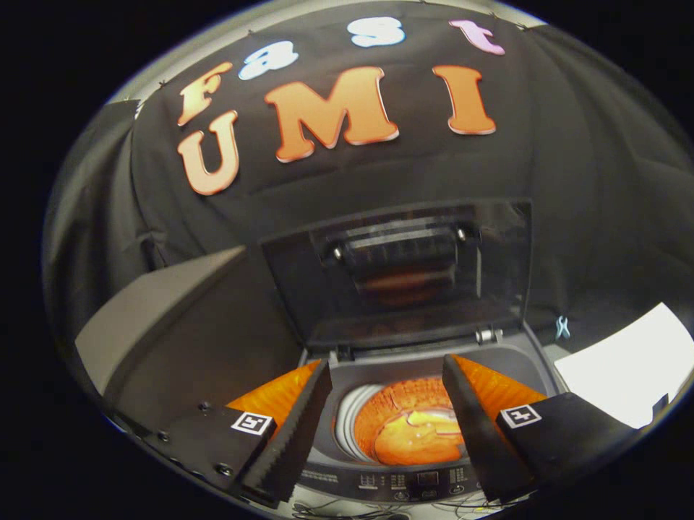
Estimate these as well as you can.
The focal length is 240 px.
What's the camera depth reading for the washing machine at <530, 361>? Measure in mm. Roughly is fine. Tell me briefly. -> About 227 millimeters from the camera.
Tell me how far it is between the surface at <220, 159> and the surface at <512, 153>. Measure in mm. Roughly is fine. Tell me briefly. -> Roughly 1003 millimeters in a straight line.
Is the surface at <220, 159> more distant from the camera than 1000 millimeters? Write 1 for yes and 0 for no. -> 0
